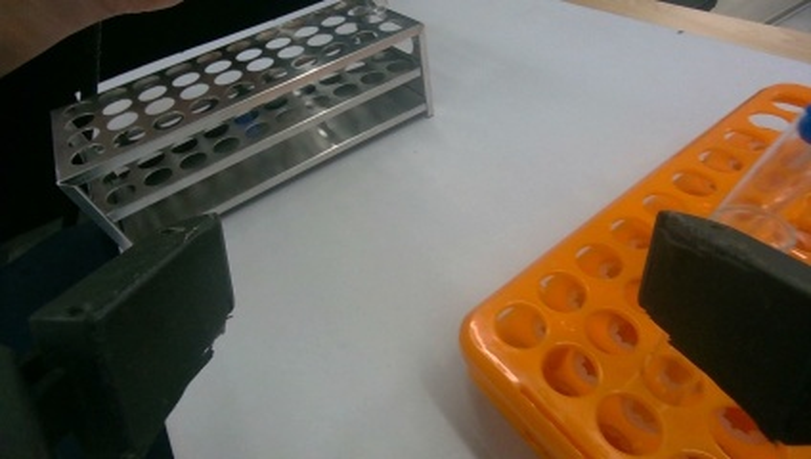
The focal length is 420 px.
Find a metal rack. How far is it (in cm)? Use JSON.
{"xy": [320, 73], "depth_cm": 26.9}
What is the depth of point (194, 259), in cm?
7.5
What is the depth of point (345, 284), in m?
0.238
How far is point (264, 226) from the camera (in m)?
0.278
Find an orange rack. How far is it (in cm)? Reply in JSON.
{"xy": [601, 394], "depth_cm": 13.3}
